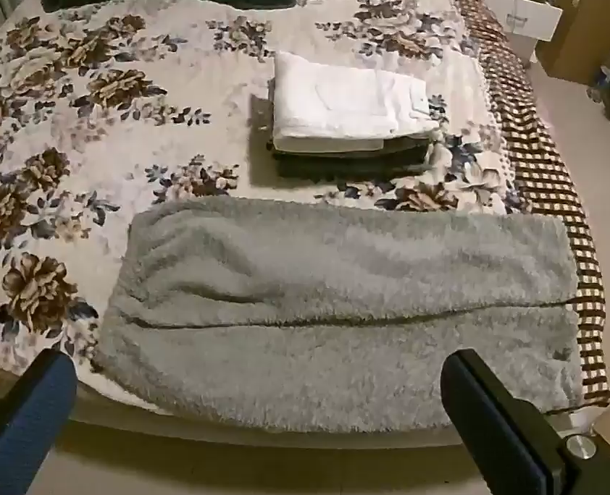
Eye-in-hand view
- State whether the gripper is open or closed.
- Open, with its jaws wide apart.
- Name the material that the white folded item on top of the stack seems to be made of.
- Woven fabric, possibly denim.
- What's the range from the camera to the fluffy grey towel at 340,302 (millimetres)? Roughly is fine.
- approx. 771 mm
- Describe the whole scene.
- A bed is covered with a cream, floral-patterned spread, with a brown-and-white checked fabric along the right side. A fluffy grey piece of fabric lies across the near edge, and a small stack of folded clothes, white on top and dark underneath, sits behind it. Two dark gripper jaws reach in from the bottom corners.
